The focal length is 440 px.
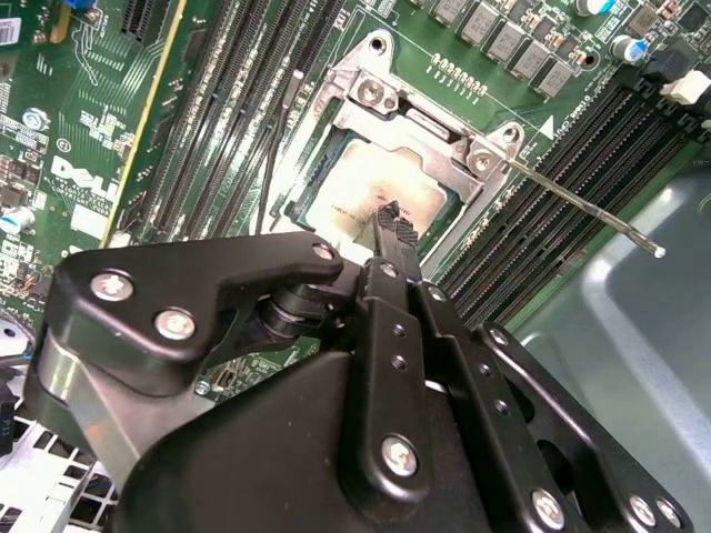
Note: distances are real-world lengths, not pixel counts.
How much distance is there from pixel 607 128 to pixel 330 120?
0.097 metres

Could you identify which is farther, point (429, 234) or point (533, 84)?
point (429, 234)

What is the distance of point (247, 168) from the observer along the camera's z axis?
6.42 inches

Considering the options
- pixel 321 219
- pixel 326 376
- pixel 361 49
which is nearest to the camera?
pixel 326 376

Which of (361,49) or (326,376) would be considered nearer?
(326,376)

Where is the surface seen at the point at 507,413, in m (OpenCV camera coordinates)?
(0.029, 0.029, 0.084)

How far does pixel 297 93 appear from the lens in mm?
149

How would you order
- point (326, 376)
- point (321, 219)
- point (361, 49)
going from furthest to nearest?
point (321, 219) > point (361, 49) > point (326, 376)

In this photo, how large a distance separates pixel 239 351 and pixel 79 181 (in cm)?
11.7

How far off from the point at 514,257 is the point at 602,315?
0.039 metres

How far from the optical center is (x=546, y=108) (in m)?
0.151

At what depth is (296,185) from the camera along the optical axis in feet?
0.545

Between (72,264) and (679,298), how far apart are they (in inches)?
6.85

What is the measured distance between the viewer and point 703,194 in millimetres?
157

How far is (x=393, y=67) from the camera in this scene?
145 millimetres

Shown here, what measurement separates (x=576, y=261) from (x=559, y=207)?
29 millimetres

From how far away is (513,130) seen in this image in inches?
6.15

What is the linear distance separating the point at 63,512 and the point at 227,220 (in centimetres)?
17.3

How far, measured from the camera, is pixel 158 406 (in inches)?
2.63

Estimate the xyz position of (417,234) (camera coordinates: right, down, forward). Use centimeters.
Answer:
(2.3, -1.1, 15.7)

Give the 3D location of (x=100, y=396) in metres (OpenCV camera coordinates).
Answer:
(-0.037, 0.020, 0.064)

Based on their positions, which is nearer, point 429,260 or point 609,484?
point 609,484

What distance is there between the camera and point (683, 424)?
12.5 cm
